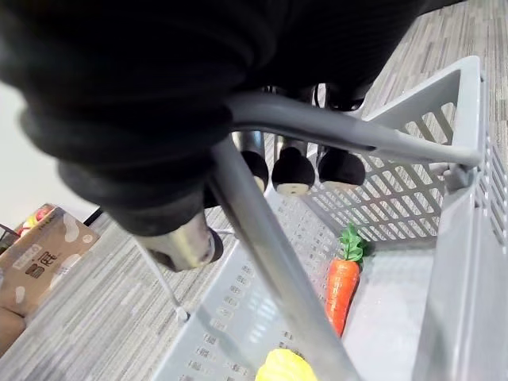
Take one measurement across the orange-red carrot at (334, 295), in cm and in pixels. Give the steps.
Physical size ≈ 3.3 cm
Edges: (326, 293), (350, 299)
Size in pixels = √((350 − 326)² + (299 − 293)²) = 25 px
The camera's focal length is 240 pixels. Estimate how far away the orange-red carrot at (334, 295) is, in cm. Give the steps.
Depth = focal length × physical size / size in pixels = 240 × 3.3 / 25 = 31.7 cm
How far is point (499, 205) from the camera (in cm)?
16.4
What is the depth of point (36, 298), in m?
1.343
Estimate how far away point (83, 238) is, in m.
1.483
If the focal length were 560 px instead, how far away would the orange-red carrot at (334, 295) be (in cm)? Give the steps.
Depth = focal length × physical size / size in pixels = 560 × 3.3 / 25 = 73.9 cm
